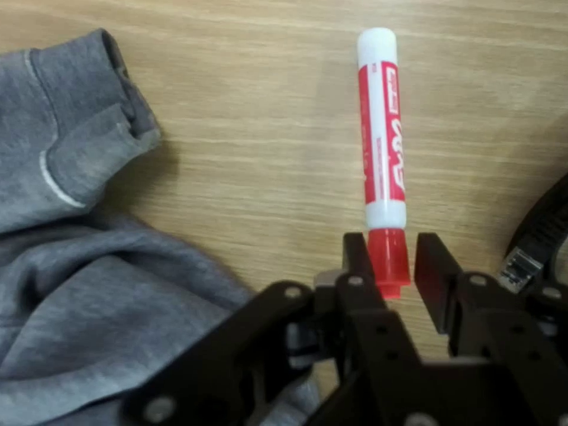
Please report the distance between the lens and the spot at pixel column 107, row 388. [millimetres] It's 163 millimetres away.
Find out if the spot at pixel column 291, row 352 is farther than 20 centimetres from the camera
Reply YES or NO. NO
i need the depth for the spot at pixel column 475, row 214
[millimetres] Approximately 201 millimetres.
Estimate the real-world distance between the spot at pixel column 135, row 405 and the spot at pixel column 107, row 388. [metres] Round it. Straight line: 0.09 metres.
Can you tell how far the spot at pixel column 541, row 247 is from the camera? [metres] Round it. Its depth is about 0.18 metres.
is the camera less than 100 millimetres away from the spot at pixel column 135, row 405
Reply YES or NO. YES
